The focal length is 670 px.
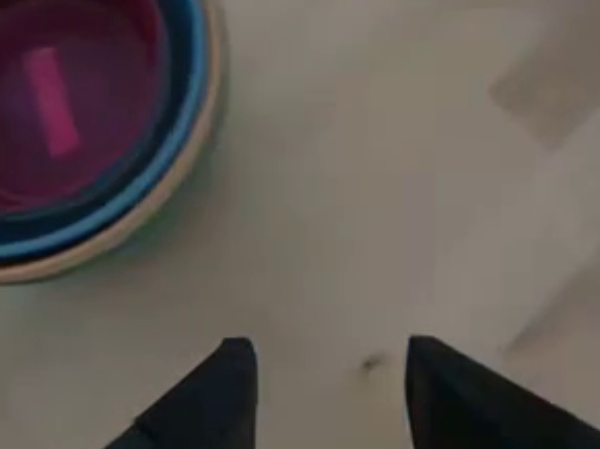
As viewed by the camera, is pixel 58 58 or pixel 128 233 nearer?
pixel 128 233

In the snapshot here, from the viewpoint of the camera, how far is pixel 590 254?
31.3 cm

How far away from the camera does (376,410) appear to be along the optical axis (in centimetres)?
30.1

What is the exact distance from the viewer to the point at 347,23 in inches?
13.38

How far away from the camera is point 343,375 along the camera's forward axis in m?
0.30

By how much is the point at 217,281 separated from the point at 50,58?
130 mm

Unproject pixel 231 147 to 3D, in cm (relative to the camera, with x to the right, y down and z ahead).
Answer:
(-3.4, -3.7, 32.8)

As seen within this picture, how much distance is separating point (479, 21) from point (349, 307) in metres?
0.16

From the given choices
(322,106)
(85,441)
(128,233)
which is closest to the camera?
(128,233)

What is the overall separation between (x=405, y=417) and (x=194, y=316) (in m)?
0.11

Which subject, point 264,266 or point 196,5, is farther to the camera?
point 264,266

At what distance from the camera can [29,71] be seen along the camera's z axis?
309 mm

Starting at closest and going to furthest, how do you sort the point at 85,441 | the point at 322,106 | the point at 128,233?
the point at 128,233, the point at 85,441, the point at 322,106

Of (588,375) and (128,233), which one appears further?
(588,375)

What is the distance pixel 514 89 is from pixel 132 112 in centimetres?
18.3

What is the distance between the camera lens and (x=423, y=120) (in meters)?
0.33

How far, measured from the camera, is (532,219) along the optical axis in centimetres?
31.7

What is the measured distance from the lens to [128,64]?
31.0cm

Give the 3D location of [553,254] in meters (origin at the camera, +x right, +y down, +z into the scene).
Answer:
(0.117, 0.014, 0.314)

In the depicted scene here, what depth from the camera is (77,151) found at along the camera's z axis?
30.3 cm

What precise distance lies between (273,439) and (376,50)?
194mm

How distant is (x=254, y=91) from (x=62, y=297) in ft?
0.45

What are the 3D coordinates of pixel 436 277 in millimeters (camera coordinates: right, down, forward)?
(63, 25, 313)
